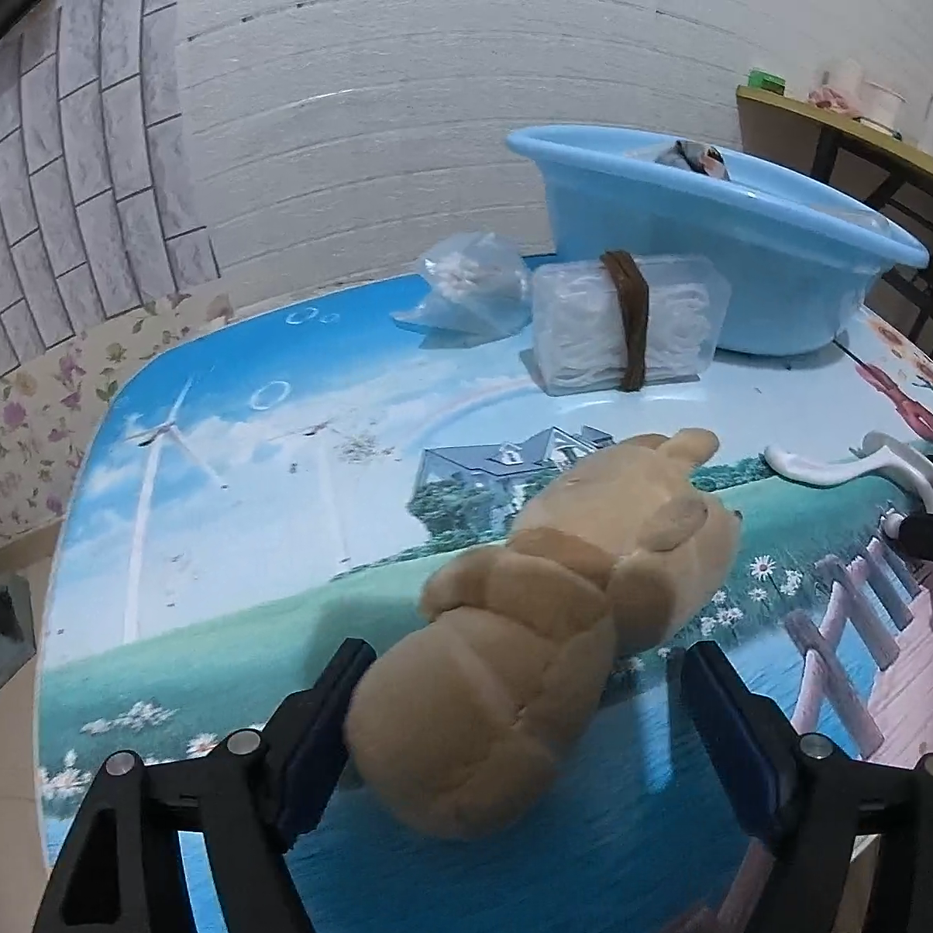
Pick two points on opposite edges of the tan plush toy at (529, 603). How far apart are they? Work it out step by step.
Real span ~ 4.0 cm
Edge pixels: (466, 549), (611, 673)
Apparent span = sqrt((611 - 466)**2 + (673 - 549)**2) = 191 px
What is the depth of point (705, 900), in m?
0.08
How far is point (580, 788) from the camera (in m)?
0.10
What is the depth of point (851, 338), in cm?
27.1
